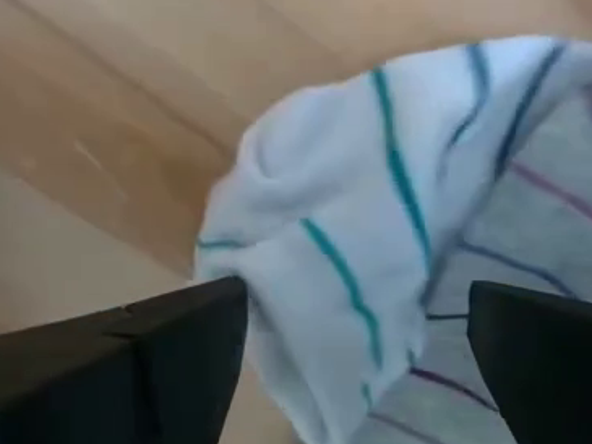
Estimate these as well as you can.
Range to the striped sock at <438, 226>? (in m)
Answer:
about 0.124 m
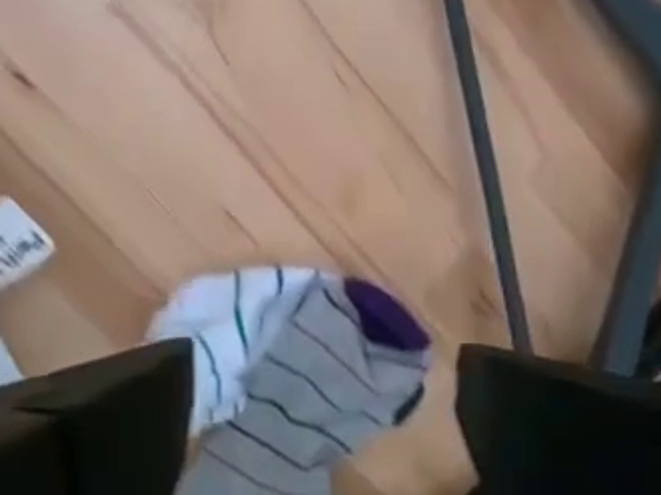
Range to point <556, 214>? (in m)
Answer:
about 0.369 m
